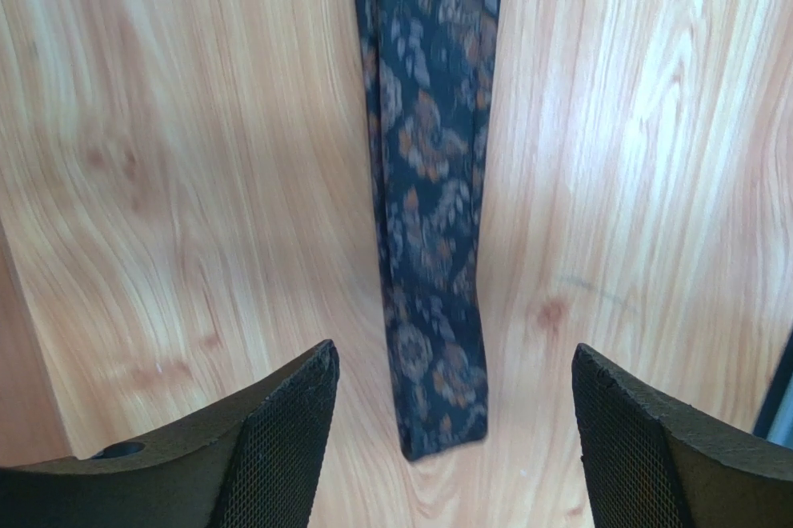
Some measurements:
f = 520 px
Q1. Distance of the patterned fabric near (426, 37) from the gripper fingertips in cm? Tell me briefly.
A1. Estimated at 9.8 cm.

